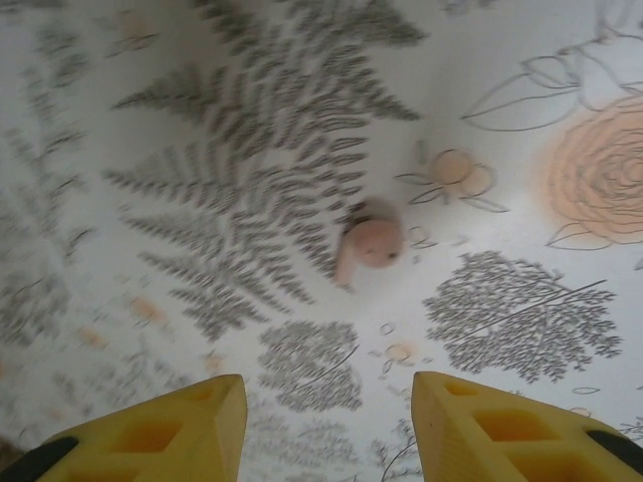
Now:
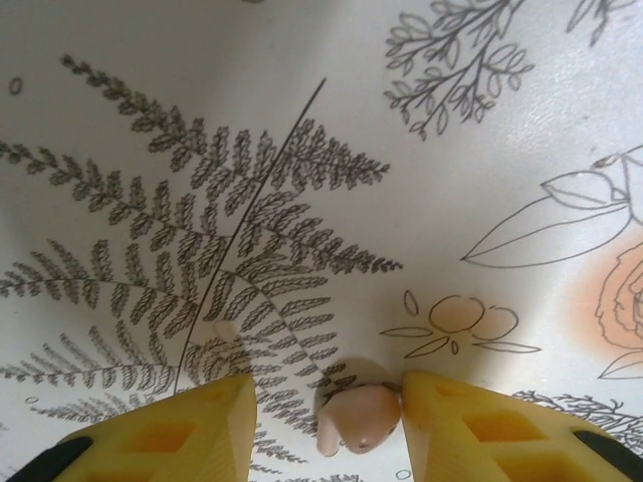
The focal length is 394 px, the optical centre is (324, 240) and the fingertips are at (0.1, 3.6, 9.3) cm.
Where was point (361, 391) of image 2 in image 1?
[376, 223]
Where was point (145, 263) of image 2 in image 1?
[246, 91]
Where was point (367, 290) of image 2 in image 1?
[393, 136]
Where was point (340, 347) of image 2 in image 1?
[364, 186]
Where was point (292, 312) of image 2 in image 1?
[337, 148]
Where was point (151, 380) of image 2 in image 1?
[218, 200]
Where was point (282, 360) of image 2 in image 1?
[320, 193]
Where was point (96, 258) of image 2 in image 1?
[214, 82]
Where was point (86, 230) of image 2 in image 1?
[215, 58]
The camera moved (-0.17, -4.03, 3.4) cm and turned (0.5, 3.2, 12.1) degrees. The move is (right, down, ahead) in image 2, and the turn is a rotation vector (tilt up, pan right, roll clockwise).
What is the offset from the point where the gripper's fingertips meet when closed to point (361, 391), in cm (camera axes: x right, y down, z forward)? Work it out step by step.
Same point in image 1: (376, 223)
Lens distortion: small
Corrected for the turn = (376, 223) rotated by (-0.5, -3.2, -12.1) degrees = (350, 218)
Shift in y = 218 - 391 = -173 px
Pixels from centre = 218 - 240 = -22 px
Depth = (focal length * move down - pixels from centre * move ahead) / shift = (394 * (-4.03) - (-22) * 3.4) / (-173) = (-1587.82 - (-74.8)) / (-173) = -1513.02 / (-173) = 8.7 cm
Right of the camera = (x - centre x) * depth / focal length = (361 - 324) * 8.7 / 394 = 0.8 cm
Down from the camera = (y - centre y) * depth / focal length = (391 - 240) * 8.7 / 394 = 3.3 cm
Offset = (right, down, depth) - fingertips = (0.8, 3.3, 8.7) - (0.1, 3.6, 9.3) = (0.7, -0.3, -0.6) cm
Would closing now pinch that exact spot? yes
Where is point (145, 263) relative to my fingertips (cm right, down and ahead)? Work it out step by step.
Same point in image 1: (246, 91)
Lens distortion: small
Corrected for the turn = (246, 91) rotated by (-0.5, -3.2, -12.1) degrees = (194, 115)
Shift in y = 115 - 263 = -148 px
Pixels from centre = 115 - 240 = -125 px
Depth = (focal length * move down - pixels from centre * move ahead) / shift = (394 * (-4.03) - (-125) * 3.4) / (-148) = (-1587.82 - (-425)) / (-148) = -1162.82 / (-148) = 7.9 cm
Right of the camera = (x - centre x) * depth / focal length = (145 - 324) * 7.9 / 394 = -3.6 cm
Down from the camera = (y - centre y) * depth / focal length = (263 - 240) * 7.9 / 394 = 0.5 cm
Offset = (right, down, depth) - fingertips = (-3.6, 0.5, 7.9) - (0.1, 3.6, 9.3) = (-3.7, -3.1, -1.4) cm
Would closing now pinch that exact spot? no
